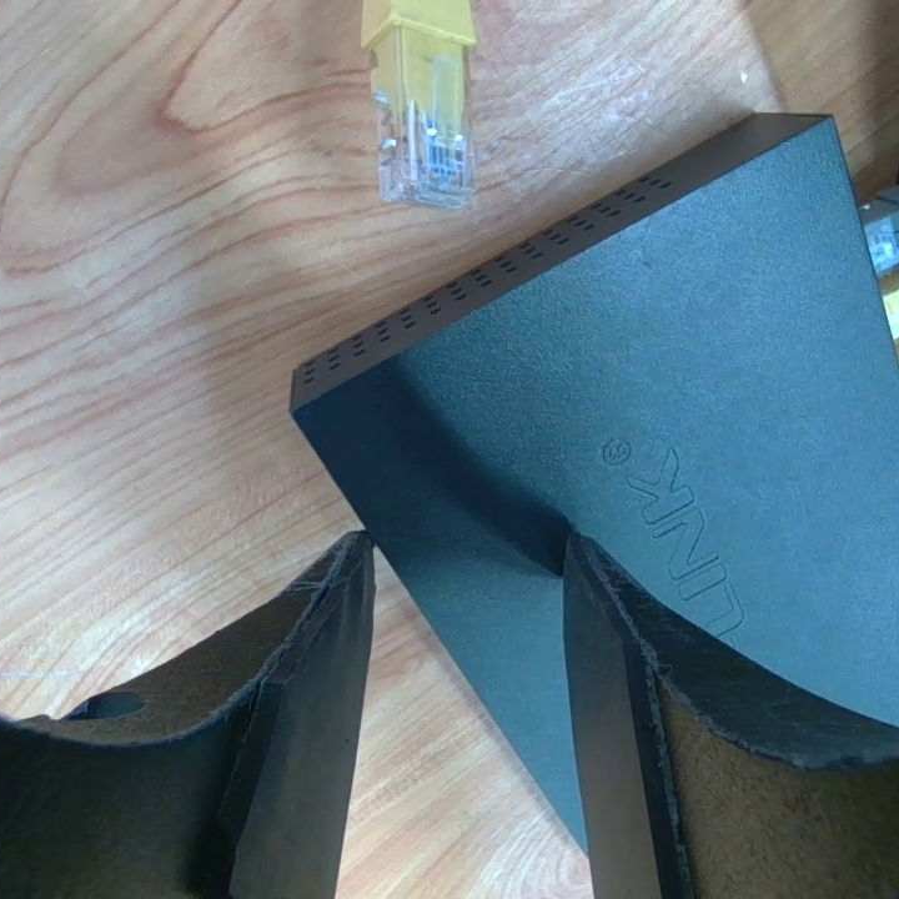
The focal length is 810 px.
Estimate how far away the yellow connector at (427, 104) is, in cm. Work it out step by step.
Actual size ≈ 1.6 cm
Edges: (377, 104), (468, 104)
Size in the image = 468 - 377 = 91 px
Distance from the camera = focal length * actual size / size in the image = 810 * 1.6 / 91 = 14.2 cm
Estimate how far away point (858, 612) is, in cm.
16.7
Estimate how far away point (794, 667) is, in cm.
17.0
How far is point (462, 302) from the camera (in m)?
0.137
